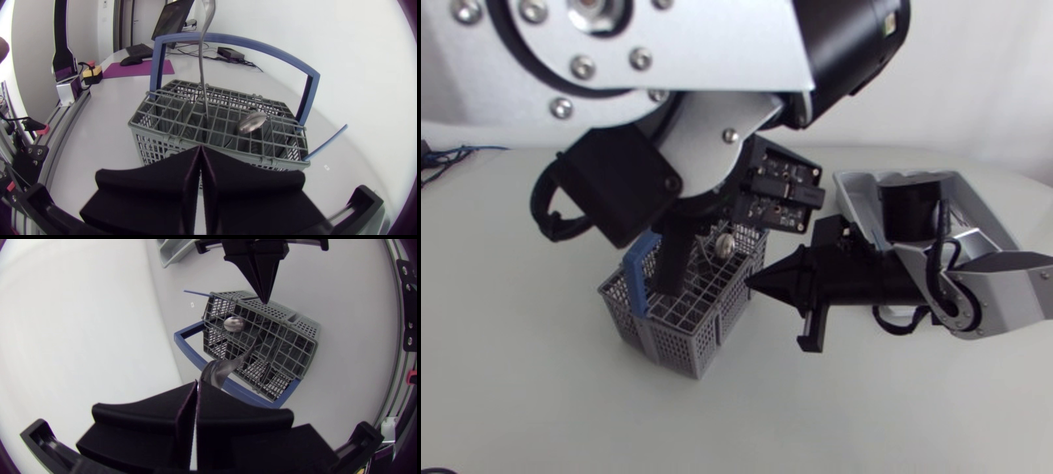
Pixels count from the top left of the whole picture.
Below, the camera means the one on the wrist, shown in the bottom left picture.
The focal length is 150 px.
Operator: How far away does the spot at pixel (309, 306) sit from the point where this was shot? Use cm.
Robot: 23.8 cm
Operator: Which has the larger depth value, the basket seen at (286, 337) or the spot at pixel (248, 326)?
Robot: the spot at pixel (248, 326)
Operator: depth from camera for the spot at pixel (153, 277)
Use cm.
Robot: 67.6 cm
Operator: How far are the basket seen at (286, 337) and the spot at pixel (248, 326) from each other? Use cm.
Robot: 7.1 cm
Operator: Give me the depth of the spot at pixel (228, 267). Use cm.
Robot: 35.5 cm
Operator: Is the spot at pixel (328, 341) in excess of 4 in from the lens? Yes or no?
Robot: yes
